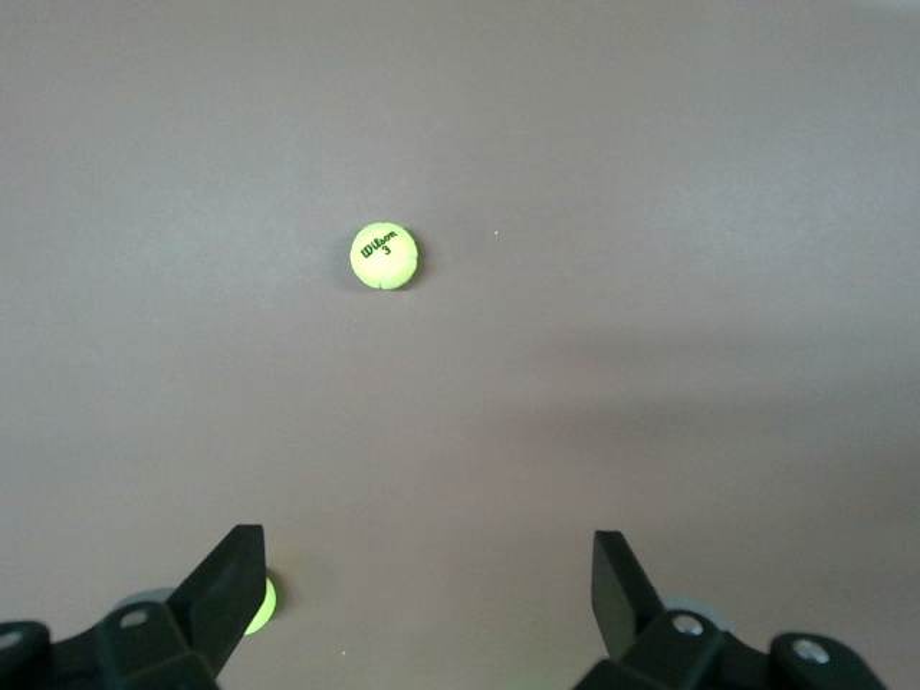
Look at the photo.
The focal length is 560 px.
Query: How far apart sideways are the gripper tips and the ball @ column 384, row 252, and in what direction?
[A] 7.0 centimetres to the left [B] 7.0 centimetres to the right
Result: A
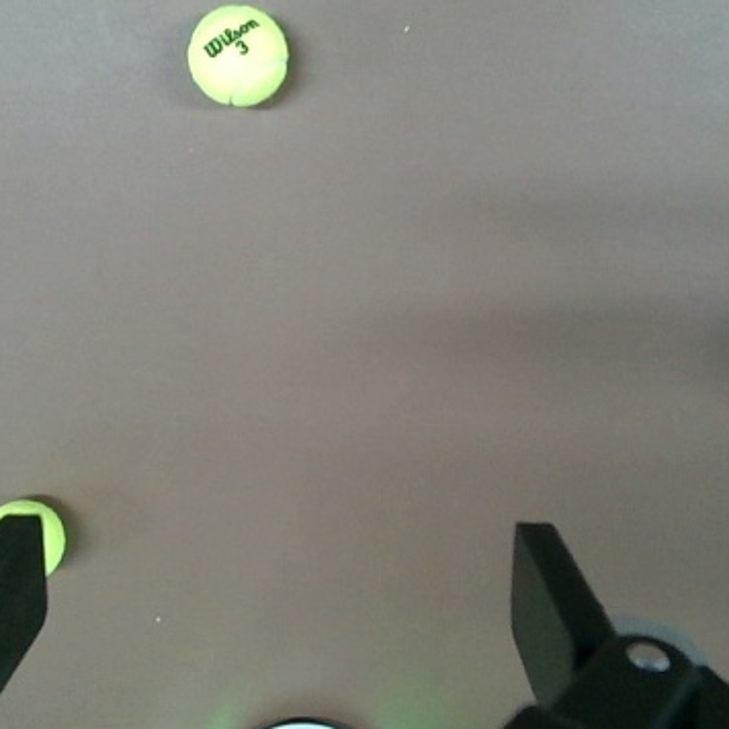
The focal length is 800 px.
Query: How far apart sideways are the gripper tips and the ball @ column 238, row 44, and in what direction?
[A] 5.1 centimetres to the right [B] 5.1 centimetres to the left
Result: B
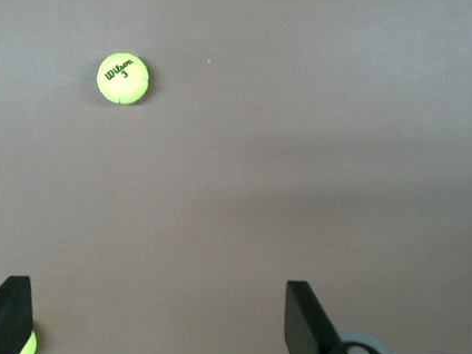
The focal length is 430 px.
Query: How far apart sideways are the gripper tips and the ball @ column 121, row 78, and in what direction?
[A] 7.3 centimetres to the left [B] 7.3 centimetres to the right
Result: A
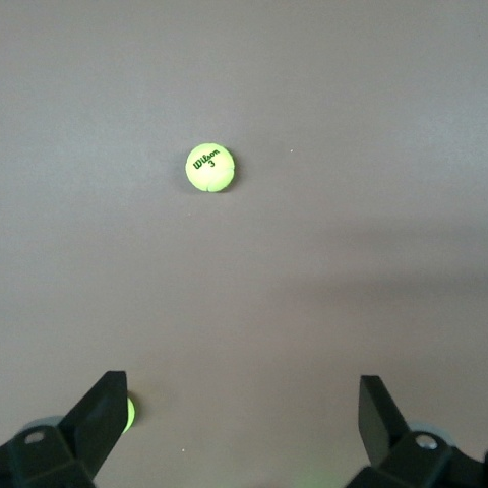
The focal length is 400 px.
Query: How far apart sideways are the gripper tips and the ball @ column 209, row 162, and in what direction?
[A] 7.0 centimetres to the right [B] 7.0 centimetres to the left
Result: B
